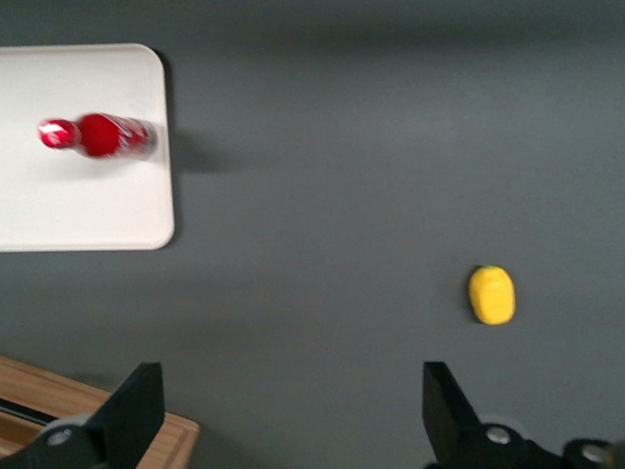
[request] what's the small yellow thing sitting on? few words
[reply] plain dark grey surface
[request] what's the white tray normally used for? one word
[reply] carrying
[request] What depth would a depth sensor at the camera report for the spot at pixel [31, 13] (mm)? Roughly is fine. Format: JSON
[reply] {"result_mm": 550}
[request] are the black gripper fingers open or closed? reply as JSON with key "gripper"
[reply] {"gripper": "open"}
